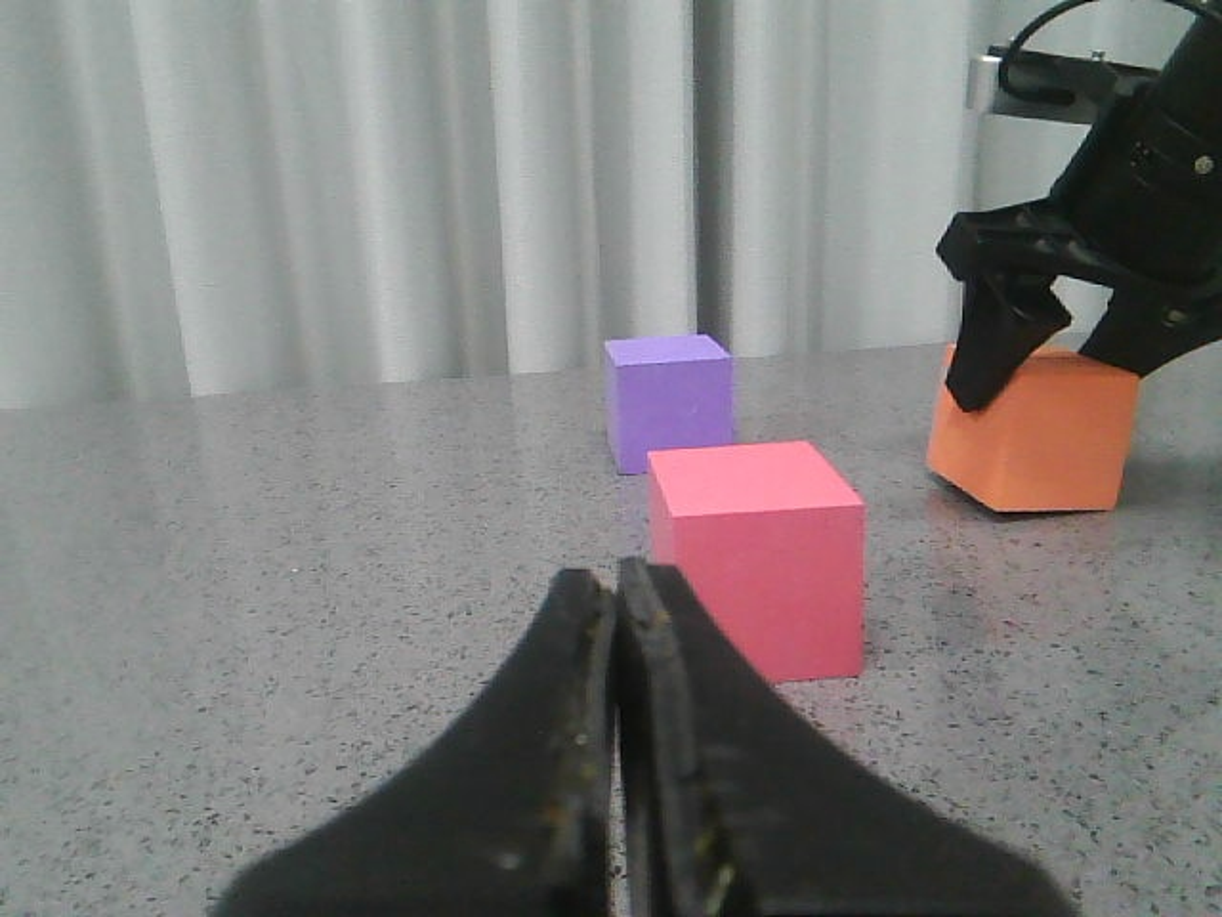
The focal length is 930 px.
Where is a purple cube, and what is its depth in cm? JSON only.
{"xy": [669, 383], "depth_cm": 47.9}
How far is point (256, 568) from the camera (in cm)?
40.5
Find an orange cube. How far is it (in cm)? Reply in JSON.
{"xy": [1045, 447], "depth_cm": 40.3}
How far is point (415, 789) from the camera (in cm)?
6.6
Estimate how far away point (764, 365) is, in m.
0.71
